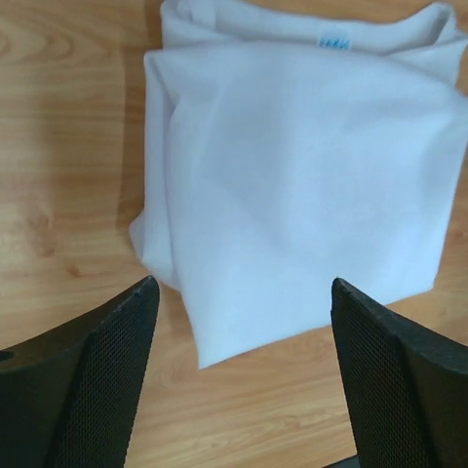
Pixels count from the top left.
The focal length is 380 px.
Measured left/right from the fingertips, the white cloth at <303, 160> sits 3.6 centimetres to the right.
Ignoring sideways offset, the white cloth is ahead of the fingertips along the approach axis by 10.7 centimetres.
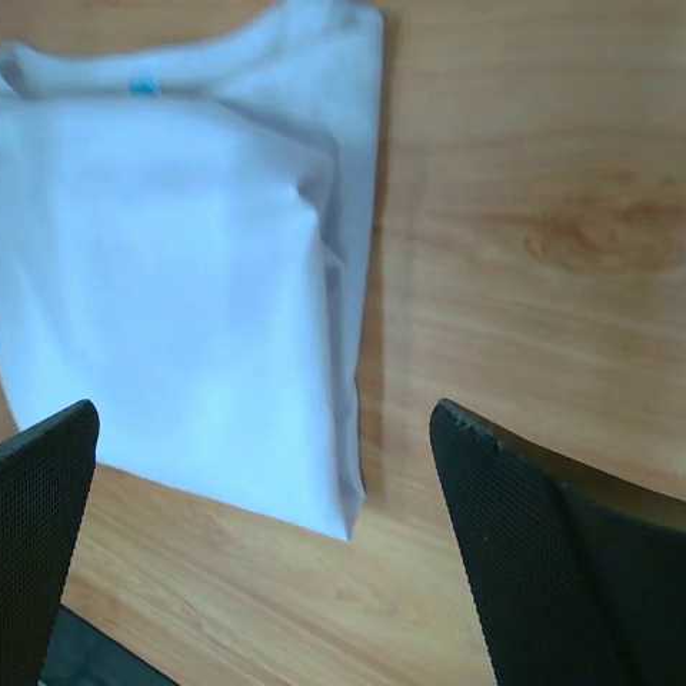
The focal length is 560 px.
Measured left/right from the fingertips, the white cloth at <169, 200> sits 4.2 centimetres to the left.
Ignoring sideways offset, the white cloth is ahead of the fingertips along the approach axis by 11.9 centimetres.
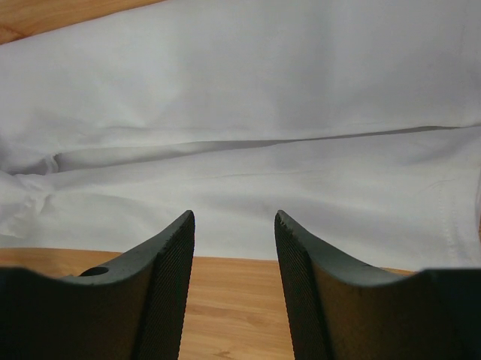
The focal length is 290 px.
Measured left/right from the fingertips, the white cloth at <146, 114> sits 7.7 centimetres to the left.
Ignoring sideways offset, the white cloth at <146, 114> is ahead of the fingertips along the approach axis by 12.2 centimetres.
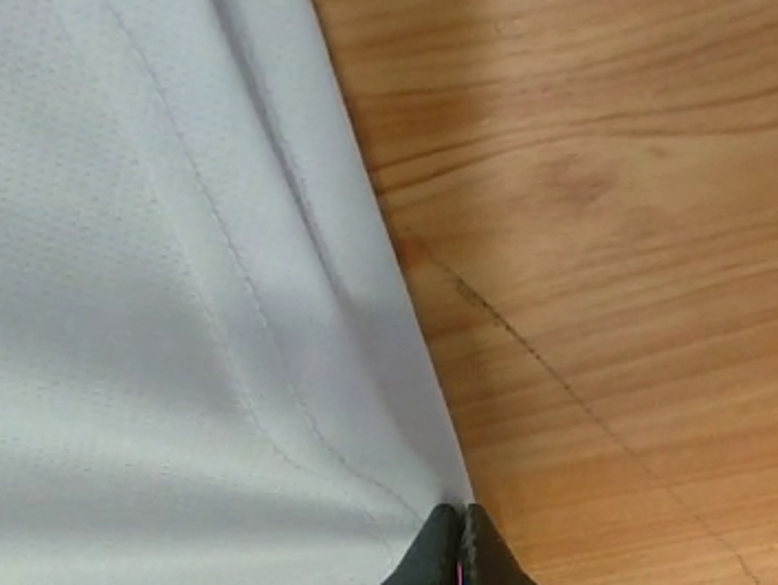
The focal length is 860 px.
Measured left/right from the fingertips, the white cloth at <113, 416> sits 5.5 centimetres to the left.
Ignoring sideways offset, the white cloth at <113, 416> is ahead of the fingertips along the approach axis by 0.6 centimetres.
